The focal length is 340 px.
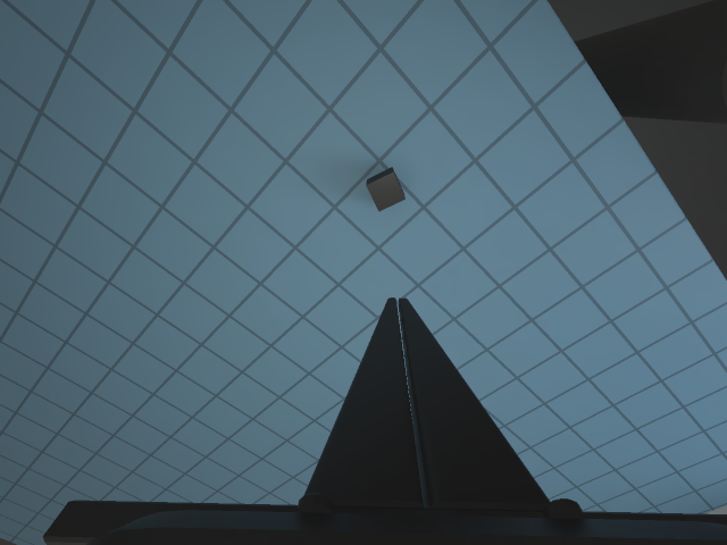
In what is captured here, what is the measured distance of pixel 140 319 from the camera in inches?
14.54

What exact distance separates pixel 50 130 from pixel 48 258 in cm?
13.0

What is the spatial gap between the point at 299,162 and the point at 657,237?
1.061 ft

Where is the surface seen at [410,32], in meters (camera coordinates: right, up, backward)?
(0.034, 0.172, -0.243)

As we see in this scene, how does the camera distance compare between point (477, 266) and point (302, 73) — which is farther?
point (477, 266)

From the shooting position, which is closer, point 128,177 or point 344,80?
point 344,80

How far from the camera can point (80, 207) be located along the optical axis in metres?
0.313

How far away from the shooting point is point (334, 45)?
0.816 ft

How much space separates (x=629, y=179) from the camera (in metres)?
0.283

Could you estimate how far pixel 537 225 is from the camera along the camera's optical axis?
0.996ft

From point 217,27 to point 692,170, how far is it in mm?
1442

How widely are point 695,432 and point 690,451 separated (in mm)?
36

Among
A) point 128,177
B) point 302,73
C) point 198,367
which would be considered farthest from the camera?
point 198,367

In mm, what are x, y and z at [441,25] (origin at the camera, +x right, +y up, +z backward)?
(55, 175, -241)

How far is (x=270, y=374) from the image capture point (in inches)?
15.66

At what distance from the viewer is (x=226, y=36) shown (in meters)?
0.249

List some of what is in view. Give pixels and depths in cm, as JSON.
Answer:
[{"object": "cube", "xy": [385, 189], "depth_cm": 27.1}]

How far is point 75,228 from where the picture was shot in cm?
32.3
